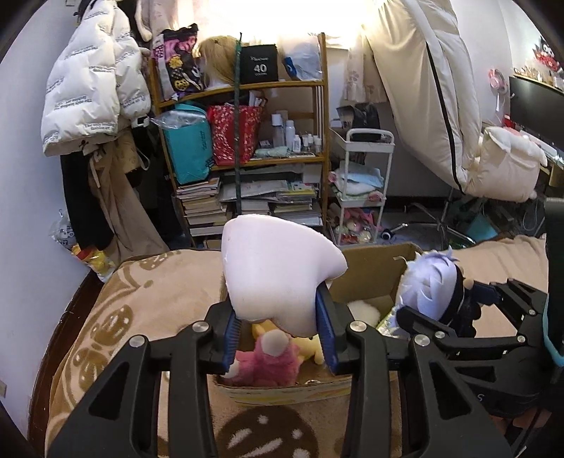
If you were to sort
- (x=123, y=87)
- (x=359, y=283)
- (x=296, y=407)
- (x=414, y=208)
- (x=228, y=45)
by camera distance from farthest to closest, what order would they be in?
(x=414, y=208) > (x=228, y=45) > (x=123, y=87) > (x=359, y=283) > (x=296, y=407)

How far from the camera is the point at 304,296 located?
9.7 centimetres

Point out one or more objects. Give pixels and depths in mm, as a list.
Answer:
- cream chair [441, 106]: 429 mm
- open cardboard box [374, 271]: 269 mm
- cluttered wooden shelf [247, 148]: 826 mm
- pale pink soft toy [275, 271]: 96 mm
- white trolley [363, 187]: 791 mm

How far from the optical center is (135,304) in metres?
0.319

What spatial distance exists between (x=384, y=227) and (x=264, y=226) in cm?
115.6

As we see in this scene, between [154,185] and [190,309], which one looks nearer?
[190,309]

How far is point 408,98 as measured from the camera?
0.581m

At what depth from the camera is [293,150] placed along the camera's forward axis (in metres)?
0.913

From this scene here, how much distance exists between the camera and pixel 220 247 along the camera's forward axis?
1070 millimetres

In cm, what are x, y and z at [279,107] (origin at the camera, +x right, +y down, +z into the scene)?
(0.0, -60.1, 95.1)

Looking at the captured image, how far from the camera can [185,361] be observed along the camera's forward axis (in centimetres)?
5.6

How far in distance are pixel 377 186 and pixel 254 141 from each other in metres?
0.538

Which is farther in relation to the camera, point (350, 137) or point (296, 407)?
point (350, 137)

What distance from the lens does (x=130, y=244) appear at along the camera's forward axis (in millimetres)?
880

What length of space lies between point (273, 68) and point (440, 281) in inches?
33.84

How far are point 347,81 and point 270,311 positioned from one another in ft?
3.538

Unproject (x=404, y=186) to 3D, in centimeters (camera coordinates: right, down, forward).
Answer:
(81.1, -27.8, 122.2)

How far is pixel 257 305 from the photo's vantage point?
9.0 centimetres
